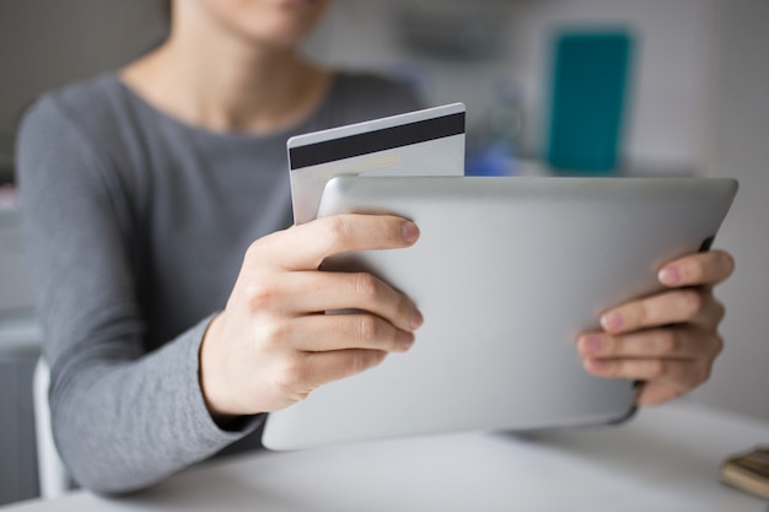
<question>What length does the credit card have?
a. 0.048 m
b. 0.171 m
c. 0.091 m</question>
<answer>c. 0.091 m</answer>
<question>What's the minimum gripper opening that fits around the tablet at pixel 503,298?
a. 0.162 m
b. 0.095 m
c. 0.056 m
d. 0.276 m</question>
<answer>a. 0.162 m</answer>
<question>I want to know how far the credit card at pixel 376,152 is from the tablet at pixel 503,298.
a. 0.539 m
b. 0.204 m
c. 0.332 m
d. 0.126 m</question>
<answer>d. 0.126 m</answer>
